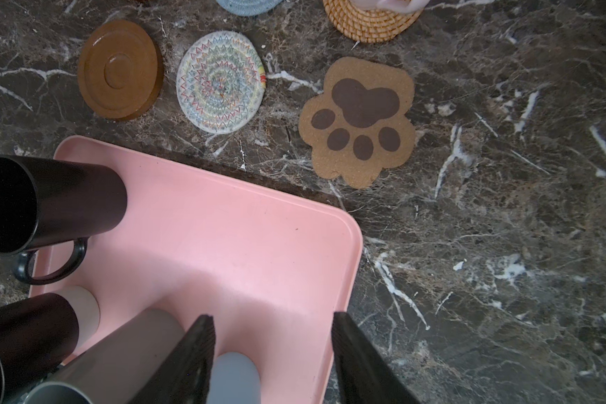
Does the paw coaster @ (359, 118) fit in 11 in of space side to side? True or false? true
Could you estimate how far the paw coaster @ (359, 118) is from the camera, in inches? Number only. 9.6
